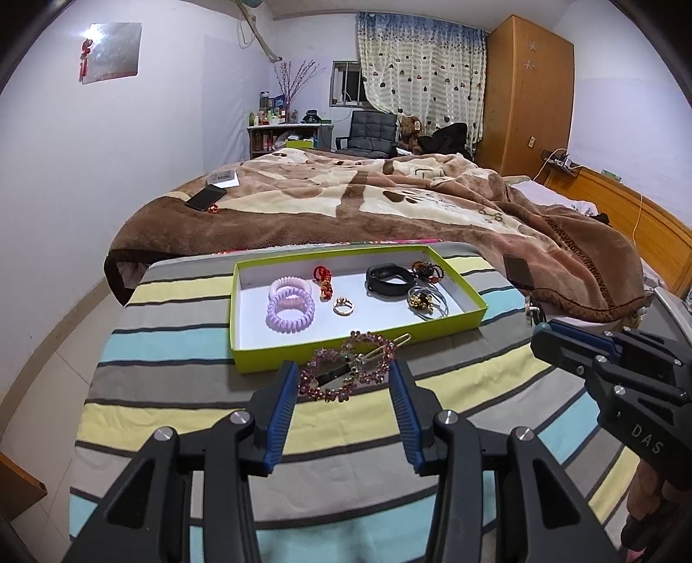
Taking the pink beaded hair clip located at 350,368 as the closer one, how much farther is the spot at pixel 174,227? Answer in inches.
Answer:
around 18.6 in
From the camera, how far is the spot at pixel 223,87? Answer in inches.
Answer:
around 59.2 in
quick check: the spot at pixel 533,234 or the spot at pixel 248,151 closer to cam?
Answer:
the spot at pixel 533,234
Along the viewing direction, how far away is the spot at pixel 470,88? Answer in inches.
Answer:
around 67.5 in
The spot at pixel 333,92 nearer to the lens than the spot at pixel 406,347?
Answer:
no
